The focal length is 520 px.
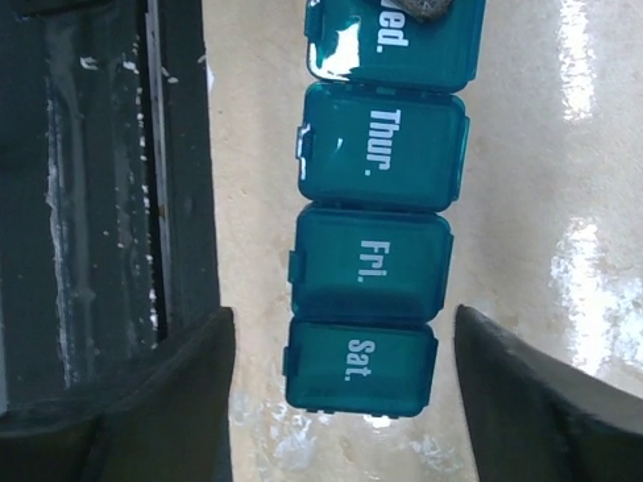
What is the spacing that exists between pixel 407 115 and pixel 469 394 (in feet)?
0.231

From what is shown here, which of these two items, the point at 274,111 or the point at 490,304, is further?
the point at 274,111

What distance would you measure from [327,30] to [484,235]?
15.0 cm

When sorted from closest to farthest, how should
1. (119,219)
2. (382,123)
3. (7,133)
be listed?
1. (382,123)
2. (119,219)
3. (7,133)

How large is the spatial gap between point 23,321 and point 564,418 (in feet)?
1.103

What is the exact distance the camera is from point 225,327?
137mm

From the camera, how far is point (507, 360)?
9.9 centimetres

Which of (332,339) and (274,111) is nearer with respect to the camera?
(332,339)

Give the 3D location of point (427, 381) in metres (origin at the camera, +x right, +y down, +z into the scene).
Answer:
(0.029, 0.039, 0.141)

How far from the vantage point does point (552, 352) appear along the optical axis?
0.232m

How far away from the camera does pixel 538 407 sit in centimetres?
8.1

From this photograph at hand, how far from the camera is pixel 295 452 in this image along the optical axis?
276mm

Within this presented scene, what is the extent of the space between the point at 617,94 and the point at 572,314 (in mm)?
100

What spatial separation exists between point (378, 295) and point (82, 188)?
0.241 meters

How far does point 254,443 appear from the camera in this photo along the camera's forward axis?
284mm

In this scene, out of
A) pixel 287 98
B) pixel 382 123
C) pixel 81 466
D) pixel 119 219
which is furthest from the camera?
pixel 119 219

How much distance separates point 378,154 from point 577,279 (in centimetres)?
15.0

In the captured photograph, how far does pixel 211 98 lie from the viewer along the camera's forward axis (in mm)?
290

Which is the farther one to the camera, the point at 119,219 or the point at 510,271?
the point at 119,219

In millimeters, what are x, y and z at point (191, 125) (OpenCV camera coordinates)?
(-73, -65, 297)

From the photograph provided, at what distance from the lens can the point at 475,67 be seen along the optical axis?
12.2 cm

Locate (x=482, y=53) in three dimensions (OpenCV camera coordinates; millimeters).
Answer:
(76, -88, 242)

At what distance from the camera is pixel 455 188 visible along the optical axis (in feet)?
0.421
